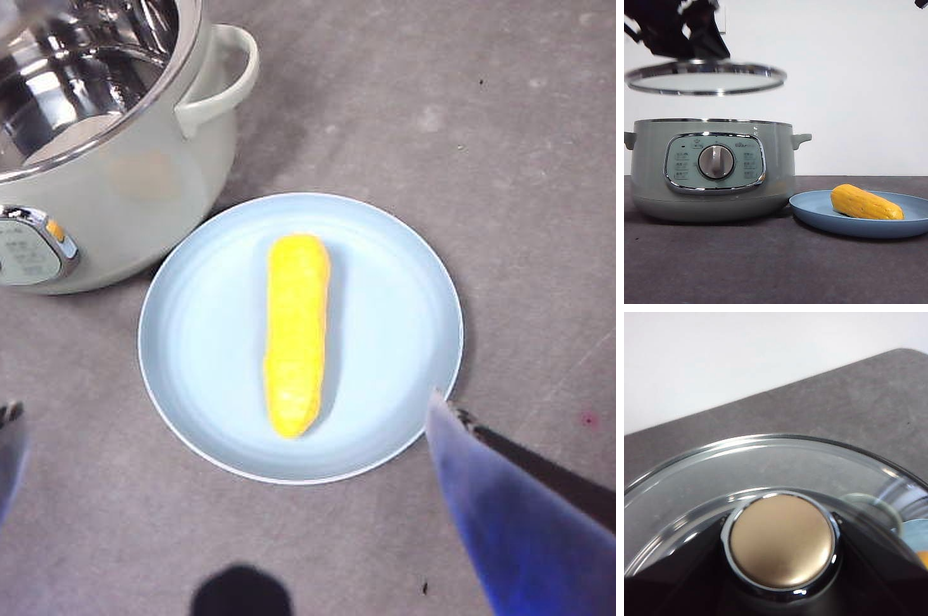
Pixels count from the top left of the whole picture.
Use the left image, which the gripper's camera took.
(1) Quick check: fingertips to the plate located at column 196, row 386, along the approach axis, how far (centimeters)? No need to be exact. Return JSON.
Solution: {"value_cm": 21}
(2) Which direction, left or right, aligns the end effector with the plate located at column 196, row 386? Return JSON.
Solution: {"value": "left"}
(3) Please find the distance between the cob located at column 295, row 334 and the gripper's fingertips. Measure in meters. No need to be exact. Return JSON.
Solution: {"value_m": 0.22}
